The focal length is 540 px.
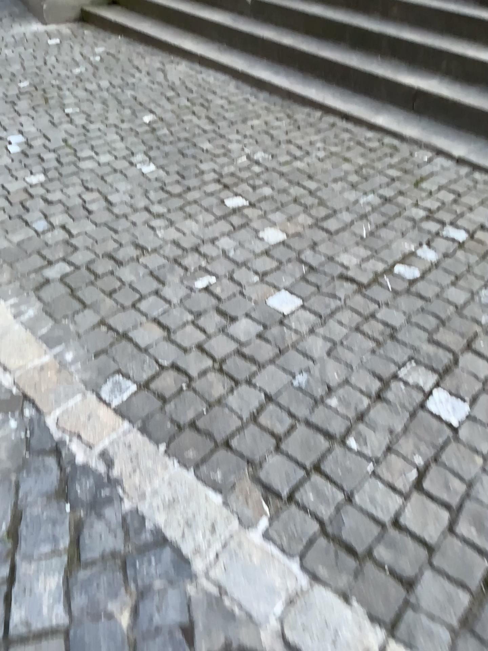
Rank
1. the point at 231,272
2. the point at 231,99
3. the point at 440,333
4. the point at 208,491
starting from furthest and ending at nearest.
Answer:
the point at 231,99
the point at 231,272
the point at 440,333
the point at 208,491

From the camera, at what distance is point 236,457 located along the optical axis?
1.48 metres

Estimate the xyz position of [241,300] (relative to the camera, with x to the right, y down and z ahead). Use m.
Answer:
(-0.01, -0.07, 2.01)

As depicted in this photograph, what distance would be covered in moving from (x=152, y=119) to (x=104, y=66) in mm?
1333

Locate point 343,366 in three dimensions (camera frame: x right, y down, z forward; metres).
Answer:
(0.32, 0.15, 1.75)

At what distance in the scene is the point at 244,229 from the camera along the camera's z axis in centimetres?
241

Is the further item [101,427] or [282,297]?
[282,297]

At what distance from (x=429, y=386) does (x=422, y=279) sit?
0.57 meters

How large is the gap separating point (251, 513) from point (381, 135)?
2563mm

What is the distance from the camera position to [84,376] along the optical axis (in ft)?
5.71

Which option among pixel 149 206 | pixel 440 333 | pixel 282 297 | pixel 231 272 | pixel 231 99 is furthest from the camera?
pixel 231 99

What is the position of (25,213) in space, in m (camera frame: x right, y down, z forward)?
(-1.03, -0.50, 2.56)

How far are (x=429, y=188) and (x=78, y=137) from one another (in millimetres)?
2033

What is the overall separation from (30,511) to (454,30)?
3.73m

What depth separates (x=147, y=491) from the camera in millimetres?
1413

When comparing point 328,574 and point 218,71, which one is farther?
point 218,71

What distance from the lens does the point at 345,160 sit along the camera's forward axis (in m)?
2.96

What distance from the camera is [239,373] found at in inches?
67.9

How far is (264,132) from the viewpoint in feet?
10.8

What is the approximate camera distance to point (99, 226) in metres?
2.44

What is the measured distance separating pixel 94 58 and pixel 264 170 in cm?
258

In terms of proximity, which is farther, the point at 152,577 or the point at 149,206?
the point at 149,206

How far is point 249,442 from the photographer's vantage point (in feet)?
4.98
